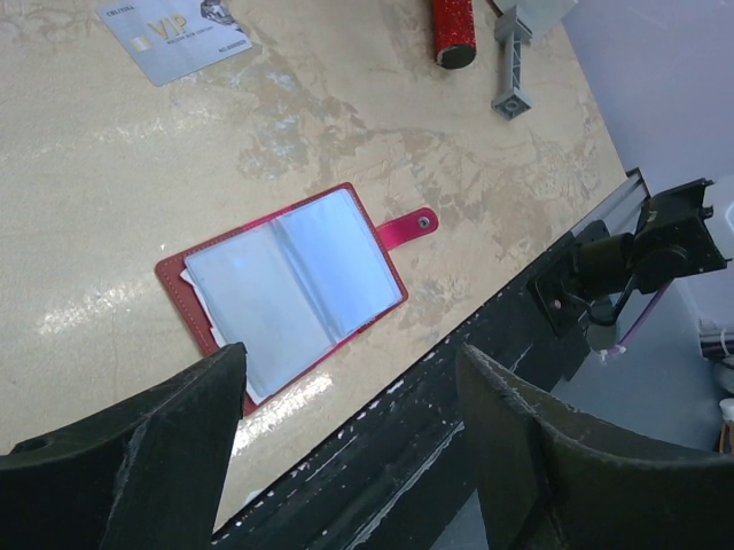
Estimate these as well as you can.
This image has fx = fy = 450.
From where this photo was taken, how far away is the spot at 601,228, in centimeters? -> 57.5 cm.
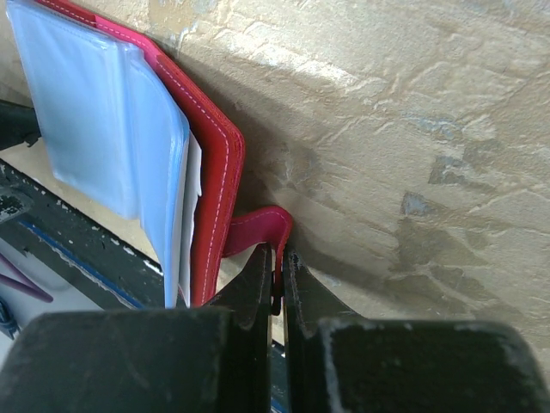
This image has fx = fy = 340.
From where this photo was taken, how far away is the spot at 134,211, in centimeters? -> 18.1 cm.
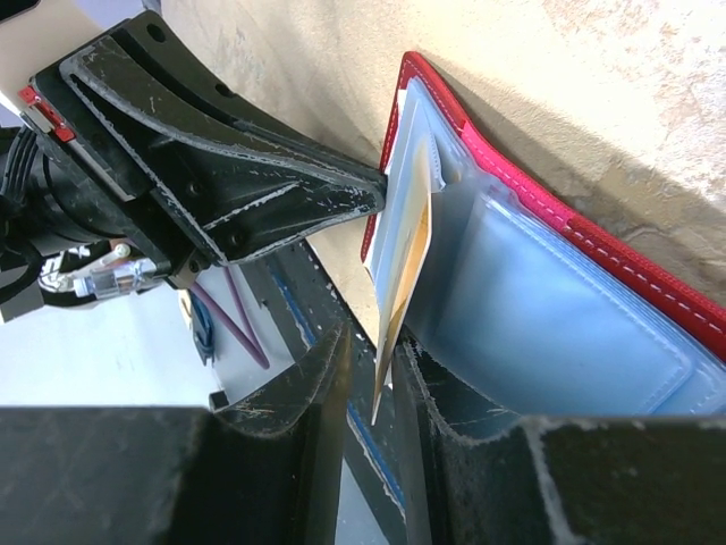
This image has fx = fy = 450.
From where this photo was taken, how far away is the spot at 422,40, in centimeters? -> 15.7 cm.
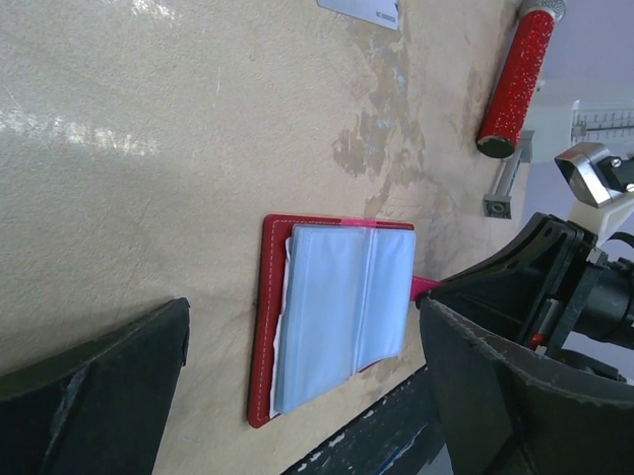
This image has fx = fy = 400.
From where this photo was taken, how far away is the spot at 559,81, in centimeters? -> 55.2 cm.
